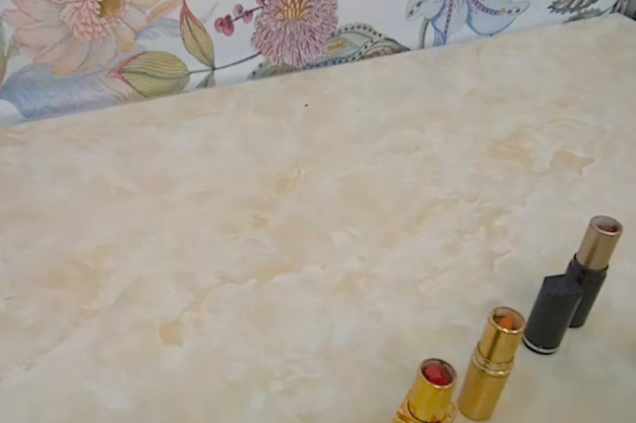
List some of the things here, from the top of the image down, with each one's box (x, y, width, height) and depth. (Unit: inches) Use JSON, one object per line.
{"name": "gold lipstick cap", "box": [576, 215, 46, 56], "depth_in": 14.3}
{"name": "black lipstick cap", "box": [522, 273, 58, 81], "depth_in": 14.1}
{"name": "gold lipstick tube", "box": [458, 307, 67, 115], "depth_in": 12.5}

